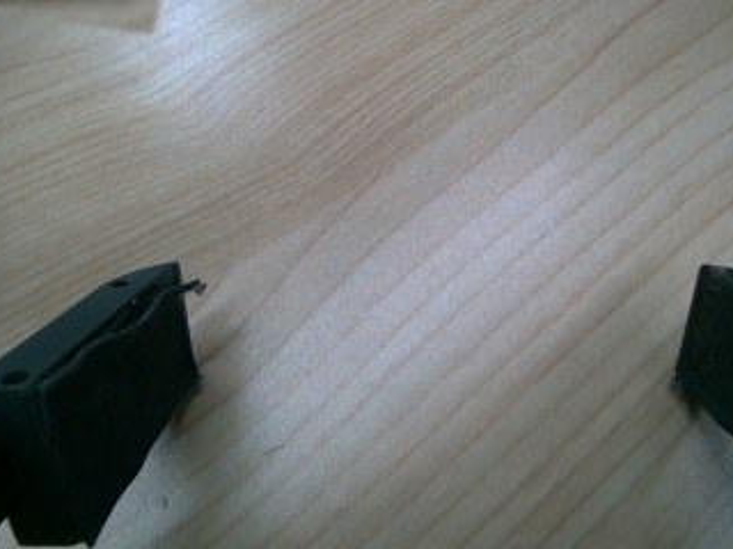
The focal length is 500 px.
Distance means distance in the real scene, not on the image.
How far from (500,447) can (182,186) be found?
8.8 centimetres

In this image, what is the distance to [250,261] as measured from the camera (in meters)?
0.106

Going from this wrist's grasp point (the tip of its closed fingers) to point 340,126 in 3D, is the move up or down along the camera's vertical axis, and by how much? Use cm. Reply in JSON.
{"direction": "up", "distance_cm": 3.8}

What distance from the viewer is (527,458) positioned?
87mm

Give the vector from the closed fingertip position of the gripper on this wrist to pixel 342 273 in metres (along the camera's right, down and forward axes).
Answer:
(-0.019, -0.002, -0.007)

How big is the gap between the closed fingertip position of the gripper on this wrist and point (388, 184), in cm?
2.4

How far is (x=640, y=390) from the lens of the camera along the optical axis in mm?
92

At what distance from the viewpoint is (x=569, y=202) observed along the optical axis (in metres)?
0.109

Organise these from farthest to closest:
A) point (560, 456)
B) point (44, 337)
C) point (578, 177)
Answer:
point (578, 177) → point (560, 456) → point (44, 337)

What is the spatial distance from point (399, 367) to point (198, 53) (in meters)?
0.099

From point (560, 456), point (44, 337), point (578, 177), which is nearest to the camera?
point (44, 337)

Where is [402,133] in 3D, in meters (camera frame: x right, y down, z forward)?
(0.009, -0.034, 0.119)

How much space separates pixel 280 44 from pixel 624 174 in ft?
0.306

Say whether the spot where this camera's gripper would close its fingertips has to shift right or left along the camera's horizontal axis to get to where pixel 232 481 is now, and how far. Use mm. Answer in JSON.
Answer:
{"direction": "left", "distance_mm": 37}

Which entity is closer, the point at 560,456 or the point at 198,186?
the point at 560,456

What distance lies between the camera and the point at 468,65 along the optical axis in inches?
5.03

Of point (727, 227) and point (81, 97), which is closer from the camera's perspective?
point (727, 227)

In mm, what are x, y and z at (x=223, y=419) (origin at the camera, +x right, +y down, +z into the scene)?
(-26, 27, 93)

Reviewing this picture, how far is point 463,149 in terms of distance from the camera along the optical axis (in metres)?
0.116

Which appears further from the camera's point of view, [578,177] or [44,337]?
[578,177]

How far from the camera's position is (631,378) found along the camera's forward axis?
93 mm

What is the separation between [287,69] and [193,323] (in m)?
0.071

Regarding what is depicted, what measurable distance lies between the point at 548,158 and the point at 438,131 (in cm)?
2.7

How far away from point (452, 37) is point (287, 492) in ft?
0.385

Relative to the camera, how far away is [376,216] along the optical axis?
11.0 centimetres

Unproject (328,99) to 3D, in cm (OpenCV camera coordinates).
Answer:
(-0.9, -4.4, 12.4)

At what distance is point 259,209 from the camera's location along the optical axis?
0.112 metres
